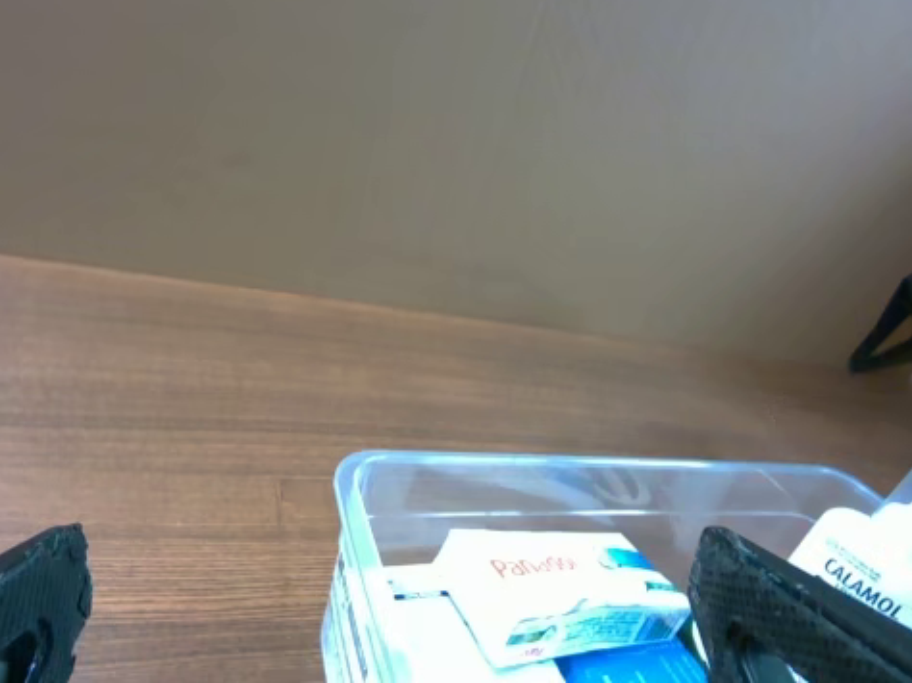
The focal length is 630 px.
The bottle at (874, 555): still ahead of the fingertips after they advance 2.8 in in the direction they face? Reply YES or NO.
YES

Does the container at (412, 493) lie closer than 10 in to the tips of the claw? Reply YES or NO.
YES

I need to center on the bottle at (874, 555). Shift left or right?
right

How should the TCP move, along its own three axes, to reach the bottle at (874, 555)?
right 9.0 in / down 5.9 in / forward 5.8 in

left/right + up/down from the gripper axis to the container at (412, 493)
right 0.4 in / down 4.5 in

